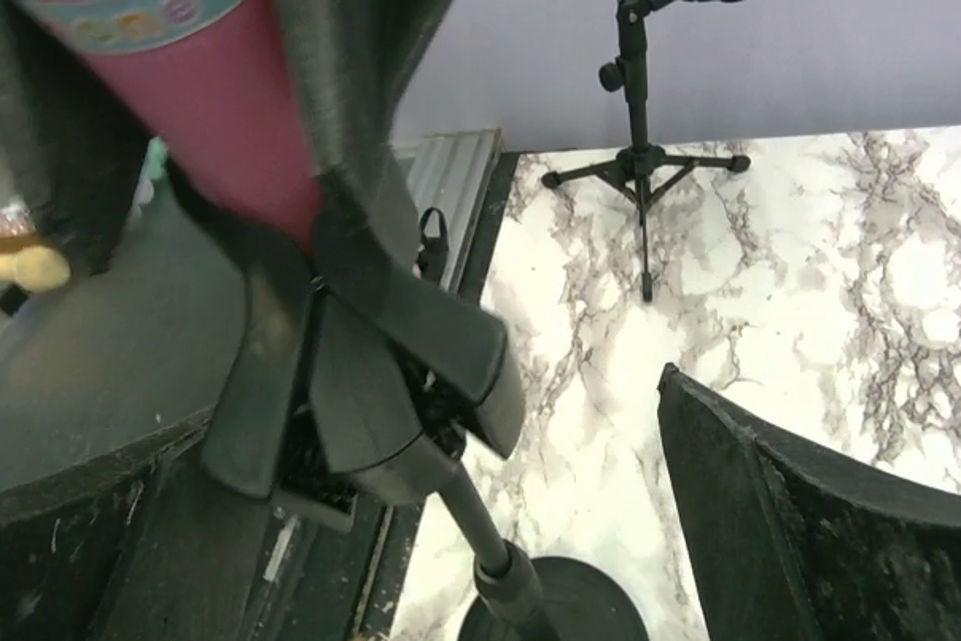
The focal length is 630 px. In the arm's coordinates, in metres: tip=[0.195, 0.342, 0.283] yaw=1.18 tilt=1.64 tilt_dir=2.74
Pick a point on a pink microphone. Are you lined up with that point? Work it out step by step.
Pink microphone: pixel (161, 3)
Where the gripper would land, going straight down: (473, 388)
Gap right in the image ≈ -0.019 m
Gap up in the image ≈ -0.008 m, ignoring height (the point only appears above the landing spot because of the viewpoint)
Image right, in the arm's axes = (cos(yaw), sin(yaw)) = (cos(1.18), sin(1.18)) = (0.381, 0.925)
Image up, in the arm's axes = (-sin(yaw), cos(yaw)) = (-0.925, 0.381)
Move = gap right × image right + gap up × image up = -0.019 × (0.381, 0.925) + (-0.008) × (-0.925, 0.381) = (0.000, -0.021) m
New position = tip + move = (0.195, 0.342) + (0.000, -0.021) = (0.195, 0.321) m
Distance to move = √(0.000² + (-0.021)²) = 0.021 m
Lined up (within 0.02 m)? 0.021 ≥ 0.02, so no
